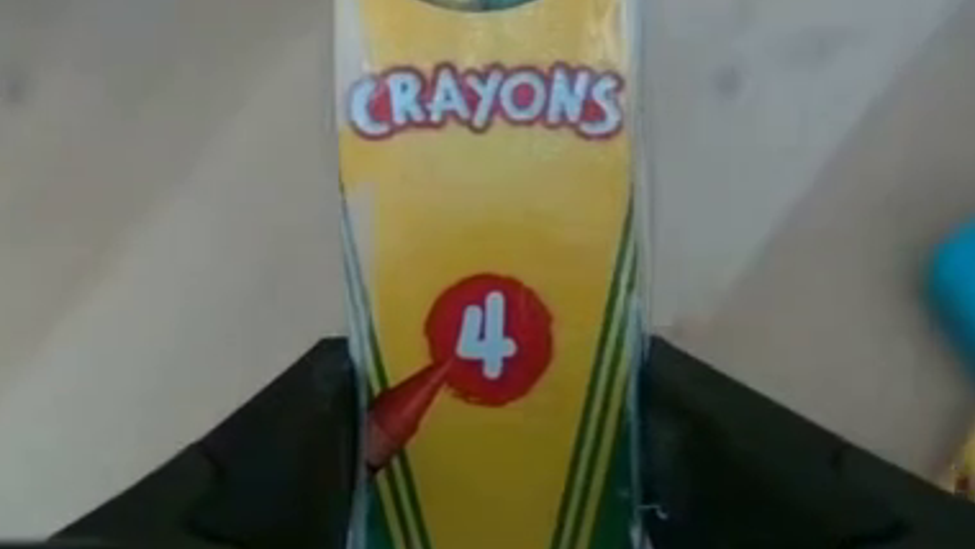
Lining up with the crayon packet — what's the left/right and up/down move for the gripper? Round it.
right 0cm and up 2cm
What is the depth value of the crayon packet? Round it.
10cm
